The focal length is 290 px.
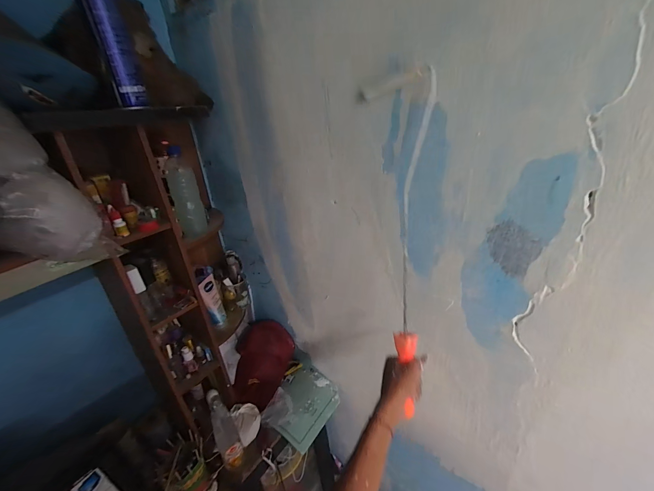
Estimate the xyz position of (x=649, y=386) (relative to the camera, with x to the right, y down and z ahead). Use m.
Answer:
(0.524, 0.228, 0.469)

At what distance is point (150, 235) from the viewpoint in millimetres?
683

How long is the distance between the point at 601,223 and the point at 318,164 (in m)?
0.525

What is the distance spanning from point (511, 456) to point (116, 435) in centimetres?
112.0

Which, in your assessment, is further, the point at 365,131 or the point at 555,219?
the point at 365,131

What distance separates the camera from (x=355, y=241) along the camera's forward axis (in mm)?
709

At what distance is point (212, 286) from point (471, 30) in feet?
2.765

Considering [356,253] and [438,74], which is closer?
[438,74]

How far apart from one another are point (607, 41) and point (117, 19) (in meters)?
0.730

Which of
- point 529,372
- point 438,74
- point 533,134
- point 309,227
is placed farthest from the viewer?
point 309,227

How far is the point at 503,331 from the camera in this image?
0.574m

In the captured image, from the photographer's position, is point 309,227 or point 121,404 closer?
point 309,227

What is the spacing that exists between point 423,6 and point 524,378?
70.2cm

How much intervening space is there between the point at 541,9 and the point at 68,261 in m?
0.879

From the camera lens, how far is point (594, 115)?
1.252 feet

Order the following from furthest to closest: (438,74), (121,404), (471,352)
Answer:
(121,404) > (471,352) > (438,74)

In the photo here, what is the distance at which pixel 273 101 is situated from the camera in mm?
681

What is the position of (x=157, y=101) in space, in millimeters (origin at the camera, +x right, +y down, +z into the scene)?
(-344, -292, 587)

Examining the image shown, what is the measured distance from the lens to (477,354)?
24.90 inches

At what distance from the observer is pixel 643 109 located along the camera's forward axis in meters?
0.355

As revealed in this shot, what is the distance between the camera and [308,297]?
938mm

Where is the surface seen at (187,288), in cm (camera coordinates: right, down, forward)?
(-37.6, 11.4, 77.8)

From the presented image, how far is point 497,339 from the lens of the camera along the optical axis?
590 millimetres
